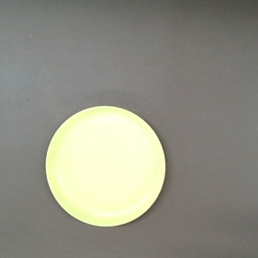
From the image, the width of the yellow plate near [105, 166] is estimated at 18.9cm.
